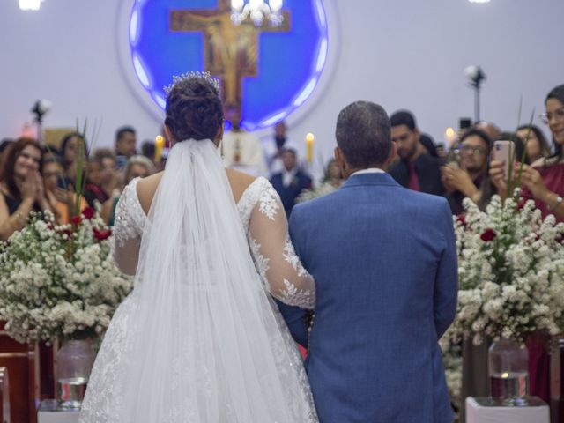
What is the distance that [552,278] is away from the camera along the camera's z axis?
4.68 meters

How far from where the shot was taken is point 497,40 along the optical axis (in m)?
14.6

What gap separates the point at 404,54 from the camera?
578 inches

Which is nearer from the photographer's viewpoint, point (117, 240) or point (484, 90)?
point (117, 240)

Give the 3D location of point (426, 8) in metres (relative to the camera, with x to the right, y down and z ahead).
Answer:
(1.87, -2.62, 14.62)

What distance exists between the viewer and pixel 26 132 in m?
13.9

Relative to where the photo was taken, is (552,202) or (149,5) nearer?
(552,202)

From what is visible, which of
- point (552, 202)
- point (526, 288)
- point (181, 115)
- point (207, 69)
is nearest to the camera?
point (181, 115)

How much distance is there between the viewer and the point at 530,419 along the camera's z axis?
15.4 ft

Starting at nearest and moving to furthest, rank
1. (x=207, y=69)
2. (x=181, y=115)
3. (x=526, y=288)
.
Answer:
1. (x=181, y=115)
2. (x=526, y=288)
3. (x=207, y=69)

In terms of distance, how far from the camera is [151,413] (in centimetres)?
372

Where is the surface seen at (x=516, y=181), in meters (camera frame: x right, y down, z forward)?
(1.10, -0.14, 5.31)

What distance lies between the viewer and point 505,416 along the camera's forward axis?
185 inches

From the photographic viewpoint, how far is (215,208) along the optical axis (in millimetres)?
3865

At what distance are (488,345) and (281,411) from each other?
1.53 metres

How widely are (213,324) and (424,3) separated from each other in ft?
37.5

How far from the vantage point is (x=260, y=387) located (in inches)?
149

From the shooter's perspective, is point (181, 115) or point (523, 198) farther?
point (523, 198)

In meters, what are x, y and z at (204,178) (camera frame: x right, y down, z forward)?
(-0.27, -0.11, 3.93)

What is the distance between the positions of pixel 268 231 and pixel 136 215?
471mm

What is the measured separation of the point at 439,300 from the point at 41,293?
6.32 ft

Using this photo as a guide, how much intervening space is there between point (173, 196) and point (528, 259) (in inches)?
64.1

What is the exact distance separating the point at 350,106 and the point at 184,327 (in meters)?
0.93
